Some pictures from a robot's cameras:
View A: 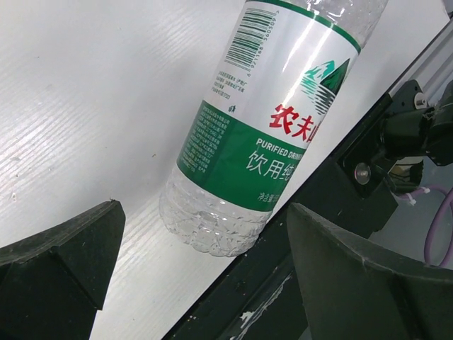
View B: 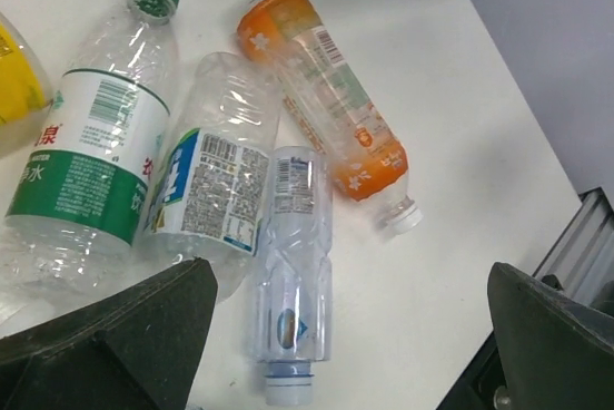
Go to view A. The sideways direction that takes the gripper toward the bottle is right.
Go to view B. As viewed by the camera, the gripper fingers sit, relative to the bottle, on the right.
